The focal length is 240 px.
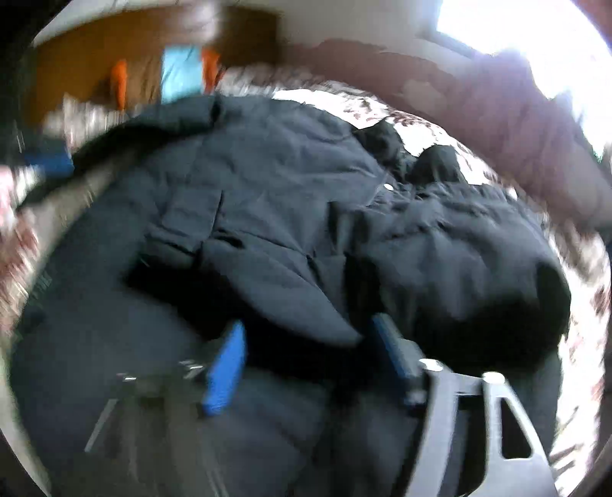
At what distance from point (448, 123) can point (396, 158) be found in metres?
0.83

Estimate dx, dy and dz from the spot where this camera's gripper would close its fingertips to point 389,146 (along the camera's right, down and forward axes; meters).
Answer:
(0.152, -0.247, 0.263)

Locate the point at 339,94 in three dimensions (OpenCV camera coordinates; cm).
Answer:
(13.4, -70.7, 83.2)

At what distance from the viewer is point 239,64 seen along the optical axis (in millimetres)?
906

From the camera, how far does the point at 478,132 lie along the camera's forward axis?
30.01 inches

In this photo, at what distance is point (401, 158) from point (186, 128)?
1.244 ft

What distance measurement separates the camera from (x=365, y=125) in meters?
0.52

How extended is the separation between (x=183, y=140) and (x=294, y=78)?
1024mm

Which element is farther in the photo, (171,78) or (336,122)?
(171,78)

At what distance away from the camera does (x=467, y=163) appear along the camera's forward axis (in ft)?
2.19

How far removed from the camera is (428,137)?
691 millimetres

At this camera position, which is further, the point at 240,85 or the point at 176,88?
the point at 240,85

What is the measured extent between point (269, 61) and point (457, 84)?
1.07 m

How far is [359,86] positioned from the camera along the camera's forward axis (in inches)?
40.56

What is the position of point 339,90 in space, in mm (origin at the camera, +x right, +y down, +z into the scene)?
(137, -754, 854)

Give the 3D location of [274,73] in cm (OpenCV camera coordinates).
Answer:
(-18.9, -100.0, 98.0)

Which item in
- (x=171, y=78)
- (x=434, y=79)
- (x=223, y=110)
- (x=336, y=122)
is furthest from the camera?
(x=434, y=79)

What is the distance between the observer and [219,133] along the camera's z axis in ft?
0.92

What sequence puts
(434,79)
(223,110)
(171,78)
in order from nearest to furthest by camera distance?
(223,110) < (171,78) < (434,79)

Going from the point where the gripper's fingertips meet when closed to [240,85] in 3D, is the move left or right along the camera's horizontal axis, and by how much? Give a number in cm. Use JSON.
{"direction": "left", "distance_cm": 31.4}

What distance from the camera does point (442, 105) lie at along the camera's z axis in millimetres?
824

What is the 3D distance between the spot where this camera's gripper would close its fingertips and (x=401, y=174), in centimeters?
36.3

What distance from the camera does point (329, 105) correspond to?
0.55 m

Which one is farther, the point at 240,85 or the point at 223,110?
the point at 240,85

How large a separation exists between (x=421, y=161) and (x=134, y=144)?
49.0cm

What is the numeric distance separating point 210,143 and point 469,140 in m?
1.13
